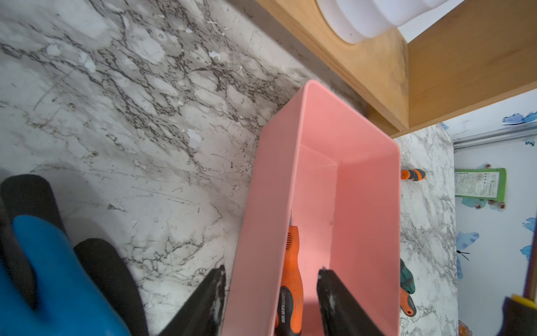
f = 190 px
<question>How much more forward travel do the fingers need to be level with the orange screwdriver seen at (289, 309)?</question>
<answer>Approx. 2.9cm.</answer>
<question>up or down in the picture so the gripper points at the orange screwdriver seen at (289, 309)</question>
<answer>Down.</answer>
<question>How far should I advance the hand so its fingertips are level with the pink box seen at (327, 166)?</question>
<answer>Approx. 17.9cm.</answer>
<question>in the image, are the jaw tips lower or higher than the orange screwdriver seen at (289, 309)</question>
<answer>Higher.</answer>
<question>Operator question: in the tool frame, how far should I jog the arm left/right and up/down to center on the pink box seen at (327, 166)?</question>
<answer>Right 8.1cm; down 2.7cm.</answer>
